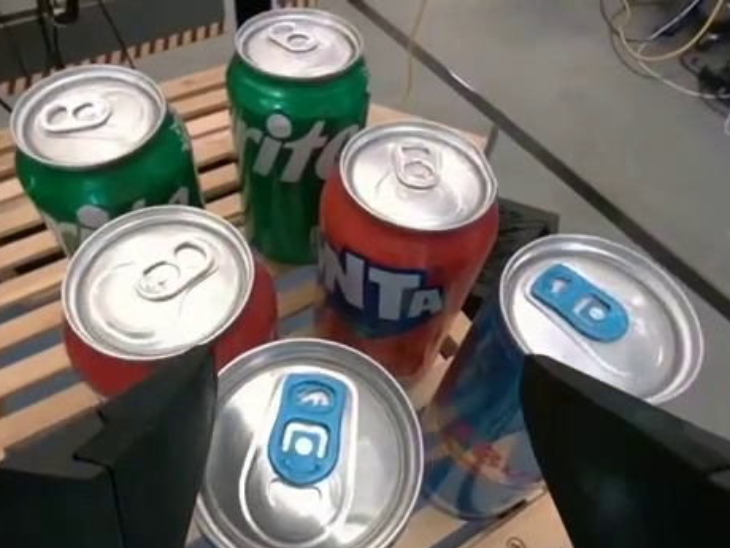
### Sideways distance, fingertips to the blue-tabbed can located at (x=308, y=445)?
0.6 inches to the left to line up with the blue-tabbed can located at (x=308, y=445).

